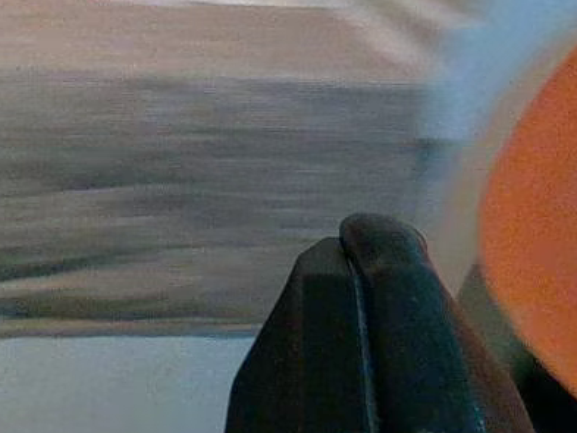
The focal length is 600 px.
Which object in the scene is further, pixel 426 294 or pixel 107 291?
pixel 107 291

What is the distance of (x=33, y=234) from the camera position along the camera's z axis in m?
0.341

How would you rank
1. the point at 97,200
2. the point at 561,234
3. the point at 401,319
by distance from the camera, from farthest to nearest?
the point at 97,200 > the point at 561,234 > the point at 401,319

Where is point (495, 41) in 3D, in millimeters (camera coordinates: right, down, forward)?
(114, -97, 322)

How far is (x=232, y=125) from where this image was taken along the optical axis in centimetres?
32.1

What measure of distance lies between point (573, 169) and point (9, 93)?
0.916 ft

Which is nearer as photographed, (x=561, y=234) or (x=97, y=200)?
(x=561, y=234)

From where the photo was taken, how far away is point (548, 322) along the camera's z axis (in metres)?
0.285

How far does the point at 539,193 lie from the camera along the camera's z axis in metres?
0.287

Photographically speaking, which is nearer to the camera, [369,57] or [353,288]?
[353,288]

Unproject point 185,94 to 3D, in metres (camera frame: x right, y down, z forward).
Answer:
(-0.054, -0.065, 0.314)

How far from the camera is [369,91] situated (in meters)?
0.325

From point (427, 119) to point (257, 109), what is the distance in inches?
3.88

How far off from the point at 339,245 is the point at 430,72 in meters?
0.280

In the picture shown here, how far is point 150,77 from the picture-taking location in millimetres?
314

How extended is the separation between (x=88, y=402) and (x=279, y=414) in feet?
1.411

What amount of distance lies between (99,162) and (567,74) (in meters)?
0.241

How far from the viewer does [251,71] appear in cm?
33.9

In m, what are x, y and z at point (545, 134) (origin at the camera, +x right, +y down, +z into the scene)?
(0.124, -0.040, 0.283)

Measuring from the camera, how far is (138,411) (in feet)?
1.514

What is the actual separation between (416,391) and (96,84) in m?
0.283

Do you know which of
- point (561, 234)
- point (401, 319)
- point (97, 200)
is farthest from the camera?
point (97, 200)

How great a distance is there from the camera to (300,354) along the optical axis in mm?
67
